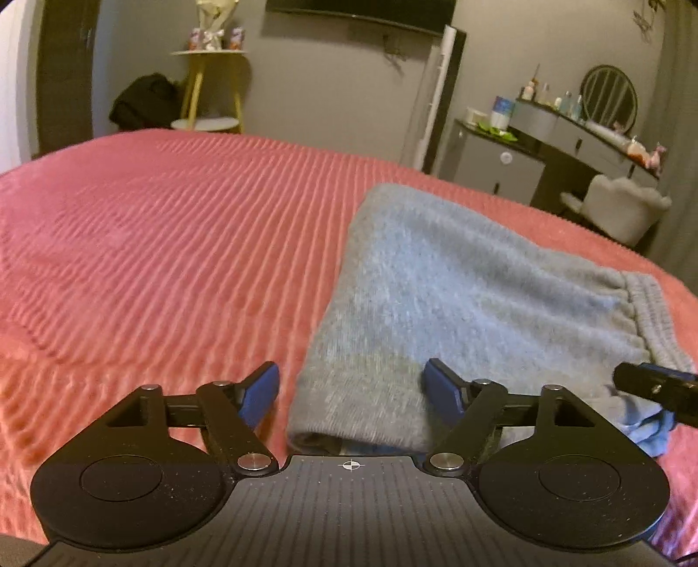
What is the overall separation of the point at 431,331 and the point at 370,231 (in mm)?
90

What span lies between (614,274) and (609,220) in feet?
4.222

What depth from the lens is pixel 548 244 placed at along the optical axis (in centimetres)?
43.0

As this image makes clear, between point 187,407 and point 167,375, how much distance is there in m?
0.115

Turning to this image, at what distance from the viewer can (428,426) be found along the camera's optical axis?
0.138m

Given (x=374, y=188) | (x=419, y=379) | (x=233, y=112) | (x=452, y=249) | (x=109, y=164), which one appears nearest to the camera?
(x=419, y=379)

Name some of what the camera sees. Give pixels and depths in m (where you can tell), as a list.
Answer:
- elastic waistband (650, 314)
- pink ribbed bedspread (153, 240): 0.273 m

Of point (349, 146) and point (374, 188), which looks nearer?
point (374, 188)

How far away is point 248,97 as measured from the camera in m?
1.635

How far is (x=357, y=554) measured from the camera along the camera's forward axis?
3.9cm

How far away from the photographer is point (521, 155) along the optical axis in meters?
1.224

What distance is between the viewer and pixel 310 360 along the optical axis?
6.43 inches

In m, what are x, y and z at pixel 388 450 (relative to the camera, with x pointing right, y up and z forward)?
(0.016, -0.072, 0.133)

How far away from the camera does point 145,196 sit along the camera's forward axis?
330mm

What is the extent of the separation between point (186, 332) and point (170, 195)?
0.224m

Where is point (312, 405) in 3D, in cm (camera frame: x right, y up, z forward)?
(-1.8, -5.3, 14.1)

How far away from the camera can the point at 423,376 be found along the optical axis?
0.502ft

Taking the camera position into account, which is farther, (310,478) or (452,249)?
(452,249)
